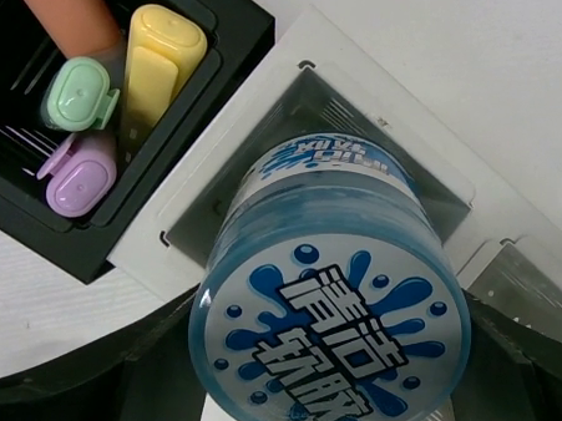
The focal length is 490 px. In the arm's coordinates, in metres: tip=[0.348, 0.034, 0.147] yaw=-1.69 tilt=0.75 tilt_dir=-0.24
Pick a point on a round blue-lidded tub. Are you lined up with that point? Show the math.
Round blue-lidded tub: at (330, 354)
Where the gripper would land if lowered straight down: (326, 294)
Error right in the picture ≈ -0.003 m
Error up in the picture ≈ -0.003 m
Picture right, in the arm's axes = (cos(yaw), sin(yaw)) = (cos(-1.69), sin(-1.69)) = (-0.119, -0.993)
Picture up, in the arm's axes = (-sin(yaw), cos(yaw)) = (0.993, -0.119)
Move = error right × picture right + error up × picture up = -0.003 × (-0.119, -0.993) + (-0.003) × (0.993, -0.119) = (-0.003, 0.003) m
Target = tip + move = (0.348, 0.034) + (-0.003, 0.003) = (0.345, 0.037) m
Distance to move = √((-0.003)² + 0.003²) = 0.004 m
Lined up (within 0.02 m)? 0.004 < 0.02, so yes
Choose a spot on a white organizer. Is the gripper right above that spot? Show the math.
White organizer: at (292, 52)
Where the gripper would land if lowered straight down: (326, 294)
Error right in the picture ≈ -0.008 m
Error up in the picture ≈ 0.075 m
Picture right, in the arm's axes = (cos(yaw), sin(yaw)) = (cos(-1.69), sin(-1.69)) = (-0.119, -0.993)
Picture up, in the arm's axes = (-sin(yaw), cos(yaw)) = (0.993, -0.119)
Move = error right × picture right + error up × picture up = -0.008 × (-0.119, -0.993) + 0.075 × (0.993, -0.119) = (0.075, -0.001) m
Target = tip + move = (0.348, 0.034) + (0.075, -0.001) = (0.423, 0.033) m
Distance to move = √(0.075² + (-0.001)²) = 0.075 m
Lined up (within 0.02 m)? 0.075 ≥ 0.02, so no
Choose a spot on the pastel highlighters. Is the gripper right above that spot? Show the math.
Pastel highlighters: at (161, 60)
Where the gripper would land if lowered straight down: (326, 294)
Error right in the picture ≈ -0.049 m
Error up in the picture ≈ 0.072 m
Picture right, in the arm's axes = (cos(yaw), sin(yaw)) = (cos(-1.69), sin(-1.69)) = (-0.119, -0.993)
Picture up, in the arm's axes = (-sin(yaw), cos(yaw)) = (0.993, -0.119)
Move = error right × picture right + error up × picture up = -0.049 × (-0.119, -0.993) + 0.072 × (0.993, -0.119) = (0.077, 0.040) m
Target = tip + move = (0.348, 0.034) + (0.077, 0.040) = (0.425, 0.074) m
Distance to move = √(0.077² + 0.040²) = 0.087 m
Lined up (within 0.02 m)? 0.087 ≥ 0.02, so no
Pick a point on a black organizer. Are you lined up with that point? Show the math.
Black organizer: at (226, 9)
Where the gripper would land if lowered straight down: (326, 294)
Error right in the picture ≈ -0.029 m
Error up in the picture ≈ 0.088 m
Picture right, in the arm's axes = (cos(yaw), sin(yaw)) = (cos(-1.69), sin(-1.69)) = (-0.119, -0.993)
Picture up, in the arm's axes = (-sin(yaw), cos(yaw)) = (0.993, -0.119)
Move = error right × picture right + error up × picture up = -0.029 × (-0.119, -0.993) + 0.088 × (0.993, -0.119) = (0.091, 0.018) m
Target = tip + move = (0.348, 0.034) + (0.091, 0.018) = (0.439, 0.052) m
Distance to move = √(0.091² + 0.018²) = 0.093 m
Lined up (within 0.02 m)? 0.093 ≥ 0.02, so no
